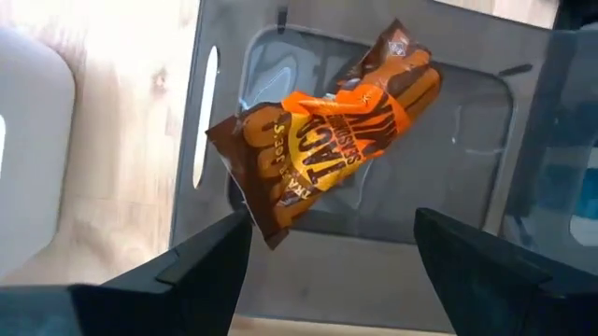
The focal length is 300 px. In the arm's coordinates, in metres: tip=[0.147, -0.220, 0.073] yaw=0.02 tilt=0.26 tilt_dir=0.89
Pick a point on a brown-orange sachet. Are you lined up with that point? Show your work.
Brown-orange sachet: at (326, 148)
Where the gripper would land: (308, 197)
Error right in the image ≈ 0.008 m
Error up in the image ≈ 0.024 m
Image right, in the arm's axes = (cos(yaw), sin(yaw)) = (cos(0.02), sin(0.02)) = (1.000, 0.020)
Image up, in the arm's axes = (-sin(yaw), cos(yaw)) = (-0.020, 1.000)
Move = error right × image right + error up × image up = 0.008 × (1.000, 0.020) + 0.024 × (-0.020, 1.000) = (0.008, 0.024) m
New position = tip + move = (0.147, -0.220) + (0.008, 0.024) = (0.155, -0.196) m
Distance to move = √(0.008² + 0.024²) = 0.025 m
Lined up (within 0.02 m)? 0.025 ≥ 0.02, so no
